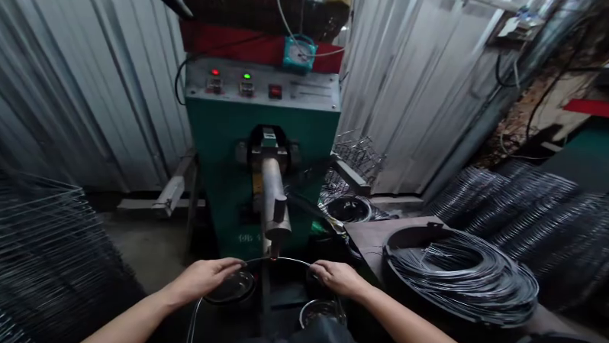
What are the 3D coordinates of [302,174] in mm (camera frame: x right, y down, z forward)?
(-2, 16, 733)

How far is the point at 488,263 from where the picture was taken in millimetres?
556

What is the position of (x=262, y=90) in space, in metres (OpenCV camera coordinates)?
(-0.092, -0.235, 0.619)

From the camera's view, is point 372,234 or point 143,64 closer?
point 372,234

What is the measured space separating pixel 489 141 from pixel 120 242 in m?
2.63

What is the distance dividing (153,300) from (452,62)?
1591mm

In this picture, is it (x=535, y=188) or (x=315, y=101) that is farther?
(x=535, y=188)

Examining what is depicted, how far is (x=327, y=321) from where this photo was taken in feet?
1.49

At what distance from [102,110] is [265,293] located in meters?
1.22

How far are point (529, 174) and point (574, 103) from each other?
0.50 meters

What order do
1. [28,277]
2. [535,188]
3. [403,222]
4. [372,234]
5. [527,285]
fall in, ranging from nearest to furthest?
[28,277] → [527,285] → [372,234] → [403,222] → [535,188]

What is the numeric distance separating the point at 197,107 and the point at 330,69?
343mm

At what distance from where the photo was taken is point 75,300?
0.52 m

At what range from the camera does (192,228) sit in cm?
101.1

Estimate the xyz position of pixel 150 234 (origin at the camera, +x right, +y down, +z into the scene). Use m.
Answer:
(-0.844, 0.467, 1.320)

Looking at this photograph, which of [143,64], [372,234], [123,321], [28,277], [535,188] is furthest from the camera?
[535,188]

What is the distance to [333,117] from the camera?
2.160ft

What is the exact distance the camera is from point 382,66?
1.19 m

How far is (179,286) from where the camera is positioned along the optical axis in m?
0.32

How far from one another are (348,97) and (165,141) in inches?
36.87

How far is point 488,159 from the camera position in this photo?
1874 millimetres

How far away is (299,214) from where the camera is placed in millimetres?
879

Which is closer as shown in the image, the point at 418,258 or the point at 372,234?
the point at 418,258
